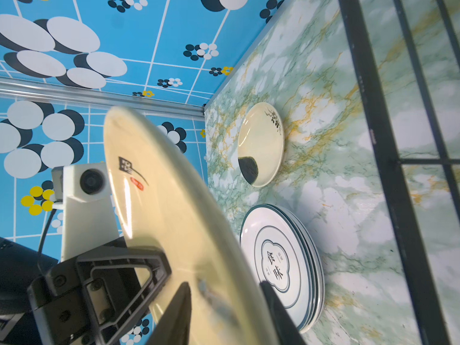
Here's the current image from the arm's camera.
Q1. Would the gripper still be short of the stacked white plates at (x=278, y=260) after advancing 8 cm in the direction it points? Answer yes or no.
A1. yes

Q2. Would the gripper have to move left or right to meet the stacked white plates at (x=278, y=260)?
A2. right

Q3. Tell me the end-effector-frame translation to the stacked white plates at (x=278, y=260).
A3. right: 8.9 cm, down: 15.4 cm, forward: 16.1 cm

